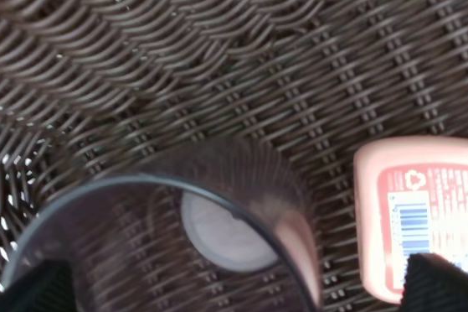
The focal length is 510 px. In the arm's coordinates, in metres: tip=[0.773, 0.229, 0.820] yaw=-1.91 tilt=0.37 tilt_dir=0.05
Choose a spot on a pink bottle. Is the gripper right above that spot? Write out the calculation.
Pink bottle: pixel (420, 213)
Where the gripper would land: (260, 212)
Gap right in the image ≈ 0.052 m
Gap up in the image ≈ 0.008 m
Image right, in the arm's axes = (cos(yaw), sin(yaw)) = (cos(-1.91), sin(-1.91)) = (-0.333, -0.943)
Image up, in the arm's axes = (-sin(yaw), cos(yaw)) = (0.943, -0.333)
Move = gap right · image right + gap up · image up = 0.052 · (-0.333, -0.943) + 0.008 · (0.943, -0.333) = (-0.010, -0.052) m
New position = tip + move = (0.773, 0.229) + (-0.010, -0.052) = (0.763, 0.177) m
Length of the move = √((-0.010)² + (-0.052)²) = 0.053 m
Lined up (within 0.02 m)? 0.053 ≥ 0.02, so no
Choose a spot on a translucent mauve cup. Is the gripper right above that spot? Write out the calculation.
Translucent mauve cup: pixel (178, 262)
Where the gripper would land: (260, 212)
Gap right in the image ≈ -0.034 m
Gap up in the image ≈ -0.021 m
Image right, in the arm's axes = (cos(yaw), sin(yaw)) = (cos(-1.91), sin(-1.91)) = (-0.333, -0.943)
Image up, in the arm's axes = (-sin(yaw), cos(yaw)) = (0.943, -0.333)
Move = gap right · image right + gap up · image up = -0.034 · (-0.333, -0.943) + (-0.021) · (0.943, -0.333) = (-0.008, 0.039) m
New position = tip + move = (0.773, 0.229) + (-0.008, 0.039) = (0.765, 0.268) m
Length of the move = √((-0.008)² + 0.039²) = 0.040 m
Lined up (within 0.02 m)? 0.040 ≥ 0.02, so no
